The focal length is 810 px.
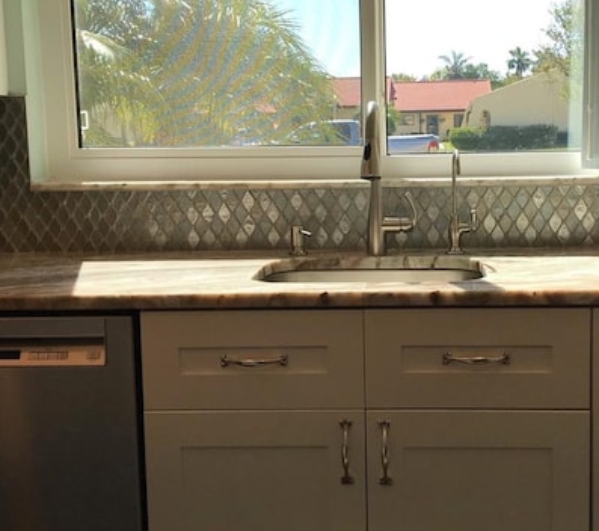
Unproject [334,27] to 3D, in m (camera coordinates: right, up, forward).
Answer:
(0.10, 0.65, 2.21)

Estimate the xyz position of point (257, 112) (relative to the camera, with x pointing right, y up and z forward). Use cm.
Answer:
(-12, 43, 227)

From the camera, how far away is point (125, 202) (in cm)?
225

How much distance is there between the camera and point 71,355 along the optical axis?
168 centimetres

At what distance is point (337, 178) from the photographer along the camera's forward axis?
89.2 inches

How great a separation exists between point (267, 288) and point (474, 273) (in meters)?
0.59

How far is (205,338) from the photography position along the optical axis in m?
1.66

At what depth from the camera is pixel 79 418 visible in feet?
5.54

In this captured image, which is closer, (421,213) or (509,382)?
(509,382)

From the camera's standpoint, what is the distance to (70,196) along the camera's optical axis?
2264mm

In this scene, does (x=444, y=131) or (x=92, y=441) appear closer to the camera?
(x=92, y=441)

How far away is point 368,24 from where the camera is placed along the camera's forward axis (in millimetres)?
2197

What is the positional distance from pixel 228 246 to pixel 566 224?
2.98 ft

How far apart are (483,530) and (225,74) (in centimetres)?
136

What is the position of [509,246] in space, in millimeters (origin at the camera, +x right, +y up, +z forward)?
(560, 50, 2147)

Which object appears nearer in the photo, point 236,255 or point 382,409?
point 382,409

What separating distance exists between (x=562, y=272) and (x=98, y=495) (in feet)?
3.55

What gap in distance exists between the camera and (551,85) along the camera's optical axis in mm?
2174

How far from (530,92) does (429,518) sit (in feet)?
3.87

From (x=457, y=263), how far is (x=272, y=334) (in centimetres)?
61

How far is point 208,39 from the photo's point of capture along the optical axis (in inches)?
88.6
